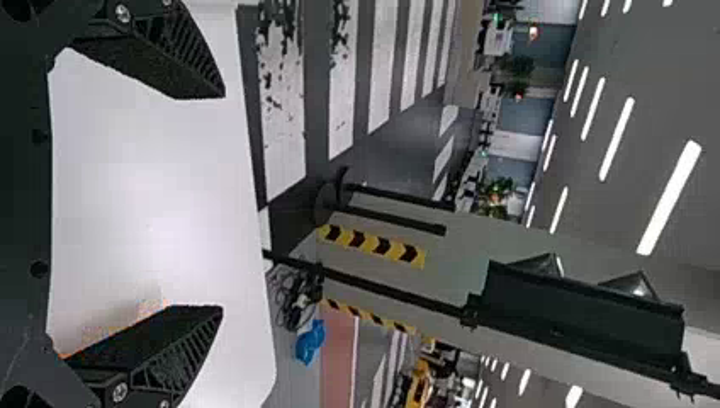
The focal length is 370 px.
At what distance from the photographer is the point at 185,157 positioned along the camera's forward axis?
460 mm

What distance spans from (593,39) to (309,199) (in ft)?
31.31

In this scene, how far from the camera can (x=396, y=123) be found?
3.98 m

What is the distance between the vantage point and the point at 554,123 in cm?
1153.7

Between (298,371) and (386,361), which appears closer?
(298,371)

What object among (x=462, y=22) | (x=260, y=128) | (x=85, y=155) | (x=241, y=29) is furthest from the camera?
(x=462, y=22)

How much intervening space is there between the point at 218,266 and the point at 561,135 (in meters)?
11.14

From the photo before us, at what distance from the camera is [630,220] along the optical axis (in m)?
4.22

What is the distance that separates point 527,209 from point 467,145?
2973 millimetres

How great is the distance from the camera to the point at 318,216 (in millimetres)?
2574

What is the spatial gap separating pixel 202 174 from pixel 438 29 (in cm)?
502.9

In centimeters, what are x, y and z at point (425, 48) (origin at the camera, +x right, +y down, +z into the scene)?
(77.6, -183.3, 437.3)

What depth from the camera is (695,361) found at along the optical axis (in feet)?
6.55

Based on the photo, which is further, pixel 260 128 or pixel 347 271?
pixel 347 271

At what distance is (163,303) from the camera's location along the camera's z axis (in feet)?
1.57

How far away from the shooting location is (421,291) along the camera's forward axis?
8.335 ft

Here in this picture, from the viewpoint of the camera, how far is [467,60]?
6673 millimetres

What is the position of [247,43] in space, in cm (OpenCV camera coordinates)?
(-48.8, -68.6, 158.3)

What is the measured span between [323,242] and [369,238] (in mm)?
366

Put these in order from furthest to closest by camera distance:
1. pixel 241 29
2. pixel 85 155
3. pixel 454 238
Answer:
1. pixel 454 238
2. pixel 241 29
3. pixel 85 155

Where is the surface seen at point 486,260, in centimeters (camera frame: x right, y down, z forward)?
(83.8, 38.9, 244.0)

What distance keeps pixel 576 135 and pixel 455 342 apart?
7.36 meters

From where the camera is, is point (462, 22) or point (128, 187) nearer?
point (128, 187)
